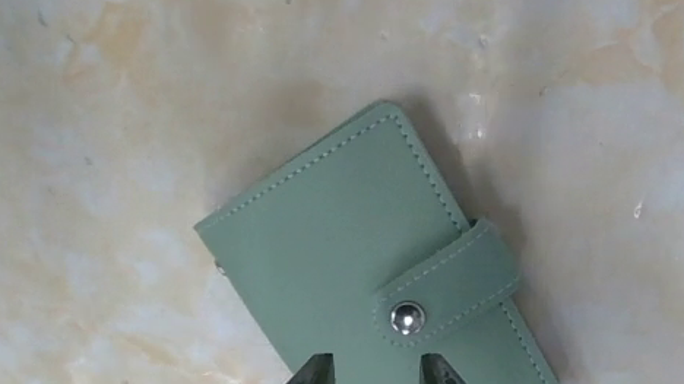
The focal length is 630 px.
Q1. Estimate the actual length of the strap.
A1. about 4.1 centimeters

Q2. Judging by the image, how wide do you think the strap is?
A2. about 2.0 centimeters

